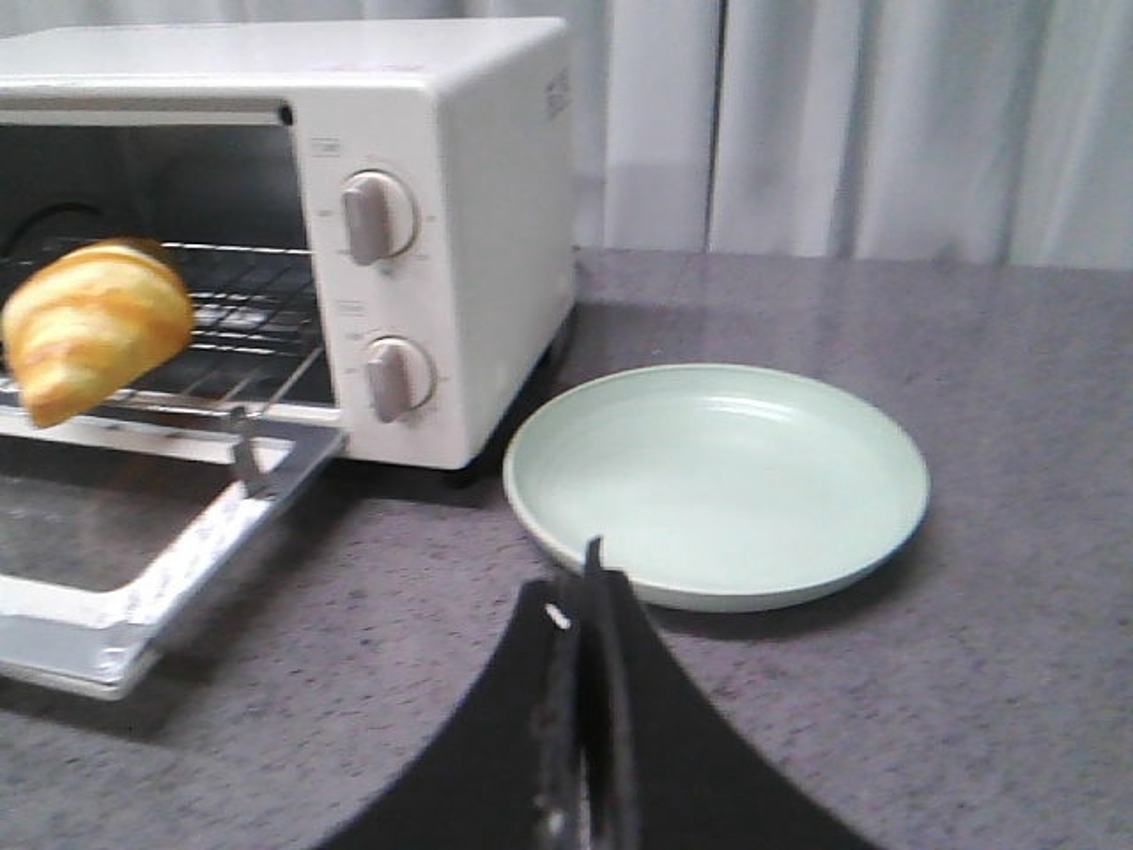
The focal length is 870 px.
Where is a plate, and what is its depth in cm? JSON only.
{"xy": [740, 487], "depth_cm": 43.5}
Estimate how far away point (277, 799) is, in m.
0.295
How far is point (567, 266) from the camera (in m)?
0.555
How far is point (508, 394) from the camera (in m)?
0.460
